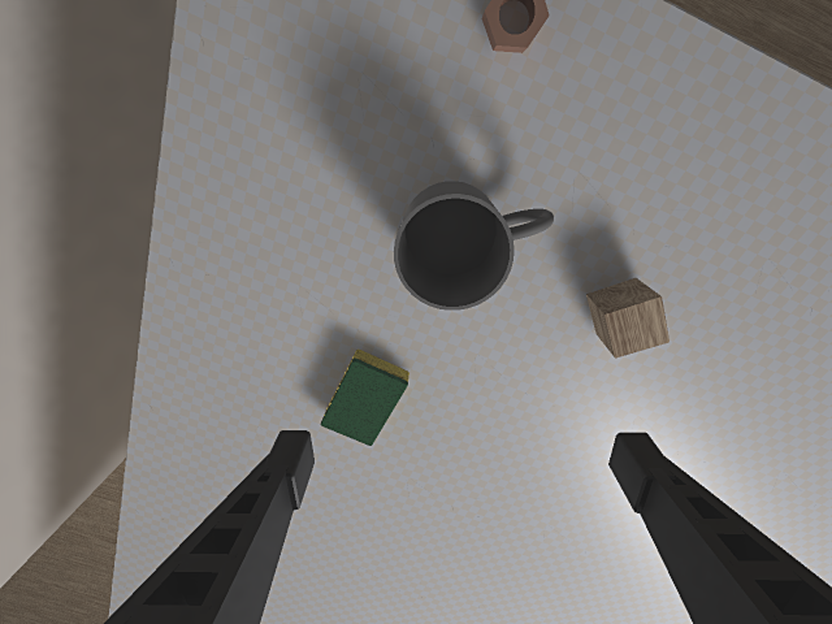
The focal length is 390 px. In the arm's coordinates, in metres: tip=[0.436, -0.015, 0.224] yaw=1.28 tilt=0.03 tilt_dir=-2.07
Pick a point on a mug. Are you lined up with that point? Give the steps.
Mug: at (459, 245)
Going straight down, the gripper lands at: (445, 231)
Offset right in the picture ≈ 0.013 m
Offset up in the picture ≈ -0.013 m
Picture right, in the arm's axes = (cos(yaw), sin(yaw)) = (cos(1.28), sin(1.28)) = (0.287, 0.958)
Picture up, in the arm's axes = (-sin(yaw), cos(yaw)) = (-0.958, 0.287)
Move = offset right × picture right + offset up × picture up = 0.013 × (0.287, 0.958) + (-0.013) × (-0.958, 0.287) = (0.016, 0.009) m
New position = tip + move = (0.436, -0.015) + (0.016, 0.009) = (0.452, -0.006) m
Length of the move = √(0.016² + 0.009²) = 0.018 m
Lined up (within 0.02 m)? 0.018 < 0.02, so yes
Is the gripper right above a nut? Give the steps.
Nut: at (514, 42)
Going straight down, the gripper lands at: (445, 231)
Offset right in the picture ≈ 0.046 m
Offset up in the picture ≈ 0.137 m
Picture right, in the arm's axes = (cos(yaw), sin(yaw)) = (cos(1.28), sin(1.28)) = (0.287, 0.958)
Picture up, in the arm's axes = (-sin(yaw), cos(yaw)) = (-0.958, 0.287)
Move = offset right × picture right + offset up × picture up = 0.046 × (0.287, 0.958) + 0.137 × (-0.958, 0.287) = (-0.118, 0.083) m
New position = tip + move = (0.436, -0.015) + (-0.118, 0.083) = (0.318, 0.068) m
Length of the move = √((-0.118)² + 0.083²) = 0.144 m
Lined up (within 0.02 m)? 0.144 ≥ 0.02, so no
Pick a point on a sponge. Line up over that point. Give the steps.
Sponge: at (365, 398)
Going straight down, the gripper lands at: (445, 231)
Offset right in the picture ≈ -0.080 m
Offset up in the picture ≈ -0.169 m
Picture right, in the arm's axes = (cos(yaw), sin(yaw)) = (cos(1.28), sin(1.28)) = (0.287, 0.958)
Picture up, in the arm's axes = (-sin(yaw), cos(yaw)) = (-0.958, 0.287)
Move = offset right × picture right + offset up × picture up = -0.080 × (0.287, 0.958) + (-0.169) × (-0.958, 0.287) = (0.139, -0.125) m
New position = tip + move = (0.436, -0.015) + (0.139, -0.125) = (0.575, -0.140) m
Length of the move = √(0.139² + (-0.125)²) = 0.187 m
Lined up before moving (within 0.02 m)? 0.187 ≥ 0.02, so no
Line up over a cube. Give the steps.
Cube: at (628, 317)
Going straight down, the gripper lands at: (445, 231)
Offset right in the picture ≈ 0.155 m
Offset up in the picture ≈ -0.064 m
Picture right, in the arm's axes = (cos(yaw), sin(yaw)) = (cos(1.28), sin(1.28)) = (0.287, 0.958)
Picture up, in the arm's axes = (-sin(yaw), cos(yaw)) = (-0.958, 0.287)
Move = offset right × picture right + offset up × picture up = 0.155 × (0.287, 0.958) + (-0.064) × (-0.958, 0.287) = (0.106, 0.130) m
New position = tip + move = (0.436, -0.015) + (0.106, 0.130) = (0.542, 0.115) m
Length of the move = √(0.106² + 0.130²) = 0.168 m
Lined up before moving (within 0.02 m)? 0.168 ≥ 0.02, so no
